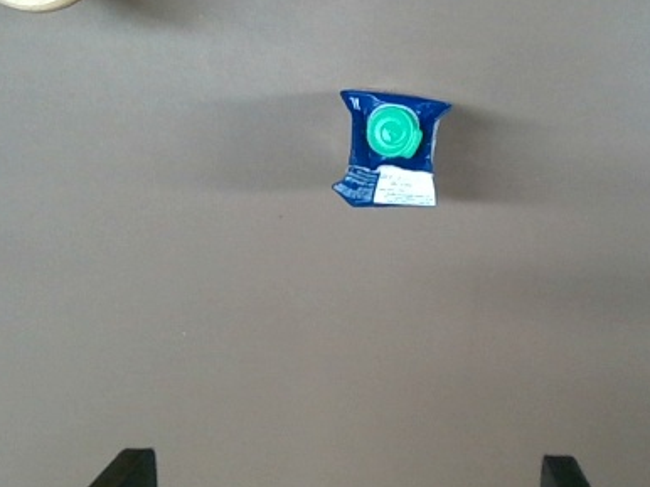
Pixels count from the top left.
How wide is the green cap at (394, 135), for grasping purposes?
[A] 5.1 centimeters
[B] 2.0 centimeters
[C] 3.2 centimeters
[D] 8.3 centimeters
[C]

